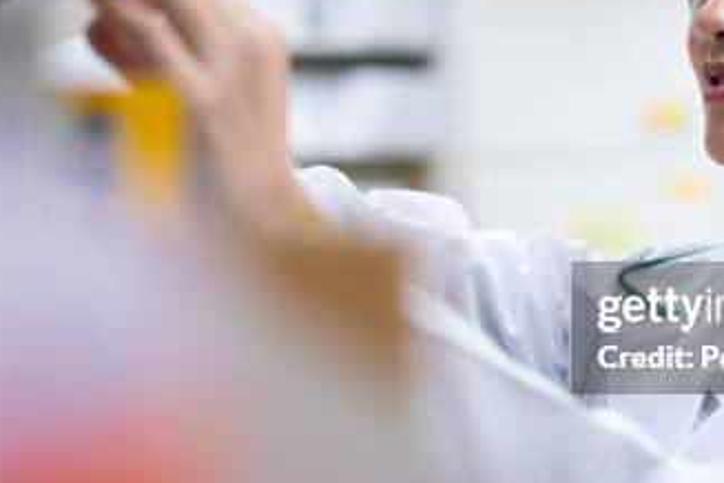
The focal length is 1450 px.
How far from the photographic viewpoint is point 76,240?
0.99 feet

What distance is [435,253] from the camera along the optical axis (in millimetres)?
821

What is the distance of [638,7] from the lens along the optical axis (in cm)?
353

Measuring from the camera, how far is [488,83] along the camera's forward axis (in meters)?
3.53

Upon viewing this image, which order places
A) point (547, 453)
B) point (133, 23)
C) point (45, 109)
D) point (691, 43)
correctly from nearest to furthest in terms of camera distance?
point (45, 109) → point (133, 23) → point (547, 453) → point (691, 43)

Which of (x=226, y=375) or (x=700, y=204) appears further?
(x=700, y=204)

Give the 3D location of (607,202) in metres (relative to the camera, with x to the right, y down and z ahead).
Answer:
(0.61, -0.10, 3.59)

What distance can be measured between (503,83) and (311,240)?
3.26 metres

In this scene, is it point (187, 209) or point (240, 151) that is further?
point (240, 151)

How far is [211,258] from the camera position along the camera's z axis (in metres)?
0.32

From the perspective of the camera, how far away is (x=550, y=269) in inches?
36.0

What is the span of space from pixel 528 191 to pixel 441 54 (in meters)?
0.41

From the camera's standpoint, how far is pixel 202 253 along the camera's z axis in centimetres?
32

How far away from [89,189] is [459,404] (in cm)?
16

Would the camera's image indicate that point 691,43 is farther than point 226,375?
Yes

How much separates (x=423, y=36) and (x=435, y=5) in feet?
0.27

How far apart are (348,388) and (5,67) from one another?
0.33 ft

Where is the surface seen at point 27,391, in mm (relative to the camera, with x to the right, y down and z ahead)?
(-68, 30, 301)

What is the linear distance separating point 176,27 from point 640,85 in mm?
3238

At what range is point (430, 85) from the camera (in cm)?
362

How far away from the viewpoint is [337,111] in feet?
11.6

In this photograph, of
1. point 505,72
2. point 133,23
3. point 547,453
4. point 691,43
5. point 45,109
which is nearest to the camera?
point 45,109

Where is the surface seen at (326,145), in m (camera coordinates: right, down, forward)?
(-0.08, -0.23, 3.48)
